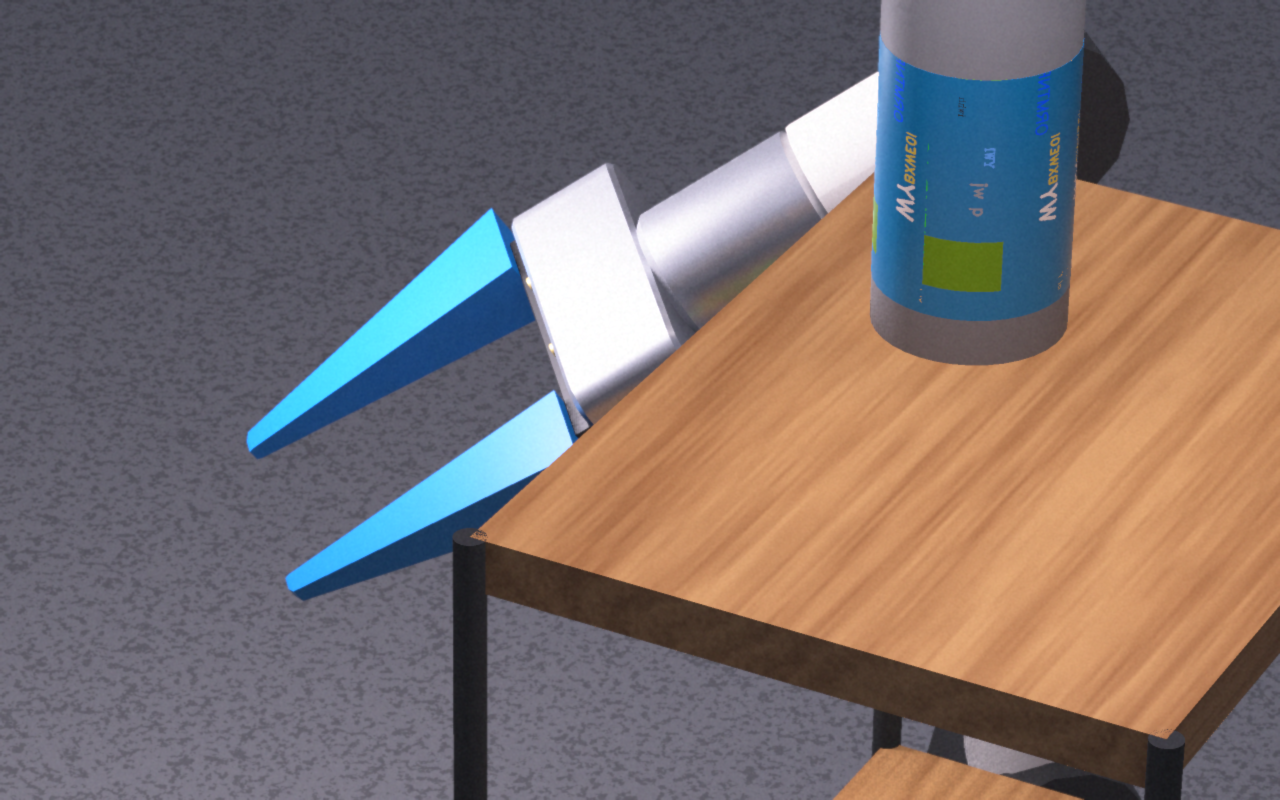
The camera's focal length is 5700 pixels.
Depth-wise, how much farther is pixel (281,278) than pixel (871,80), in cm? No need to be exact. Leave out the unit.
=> 81
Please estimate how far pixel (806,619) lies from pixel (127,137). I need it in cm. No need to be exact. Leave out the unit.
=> 134
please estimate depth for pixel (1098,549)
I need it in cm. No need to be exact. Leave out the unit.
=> 159
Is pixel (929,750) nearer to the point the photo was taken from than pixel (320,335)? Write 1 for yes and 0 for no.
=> 1
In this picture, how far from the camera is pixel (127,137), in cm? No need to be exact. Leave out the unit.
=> 284
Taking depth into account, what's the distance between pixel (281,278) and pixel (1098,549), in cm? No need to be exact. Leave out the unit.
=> 117
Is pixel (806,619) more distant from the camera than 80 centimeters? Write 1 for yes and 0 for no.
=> 1
